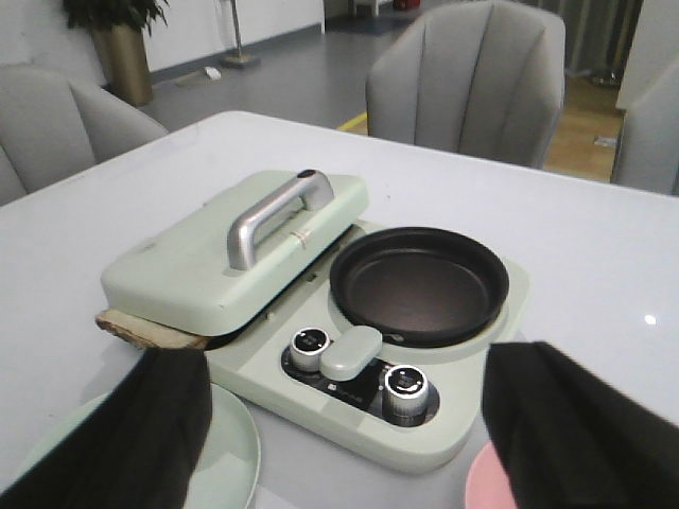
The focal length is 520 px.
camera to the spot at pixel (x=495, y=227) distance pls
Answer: I'd say 69.7 centimeters.
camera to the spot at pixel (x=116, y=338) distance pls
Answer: I'd say 54.9 centimeters.
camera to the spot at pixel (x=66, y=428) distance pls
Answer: I'd say 42.6 centimeters.
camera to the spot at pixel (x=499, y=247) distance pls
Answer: I'd say 65.7 centimeters.
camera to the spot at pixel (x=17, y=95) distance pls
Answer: I'd say 92.6 centimeters.
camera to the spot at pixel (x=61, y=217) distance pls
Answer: I'd say 77.2 centimeters.
